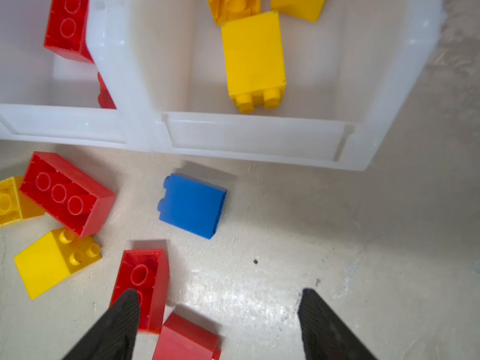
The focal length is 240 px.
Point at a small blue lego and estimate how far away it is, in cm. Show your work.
Pixel: (191, 204)
Opposite edges: (164, 196), (220, 215)
Span in the image = sqrt((220 - 164)^2 + (215 - 196)^2) = 59 px
Actual span: about 4.0 cm
Depth = focal length * actual span / span in the image = 240 * 4.0 / 59 = 16.3 cm
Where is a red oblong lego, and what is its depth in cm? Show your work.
Pixel: (56, 185)
Opposite edges: (28, 167), (104, 220)
Span in the image = sqrt((104 - 28)^2 + (220 - 167)^2) = 93 px
Actual span: about 6.9 cm
Depth = focal length * actual span / span in the image = 240 * 6.9 / 93 = 17.8 cm
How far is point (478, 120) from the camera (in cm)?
13.9
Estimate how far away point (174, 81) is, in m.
0.146
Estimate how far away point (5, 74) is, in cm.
16.4
